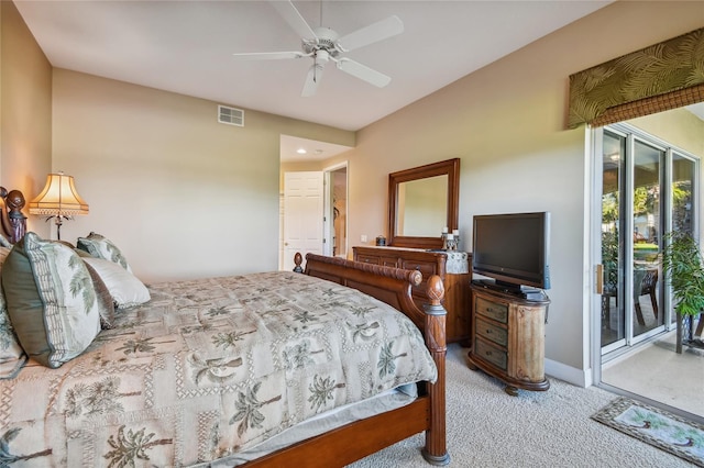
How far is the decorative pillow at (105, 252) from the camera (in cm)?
200.6
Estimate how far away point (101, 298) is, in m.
1.37
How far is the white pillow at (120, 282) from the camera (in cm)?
168.2
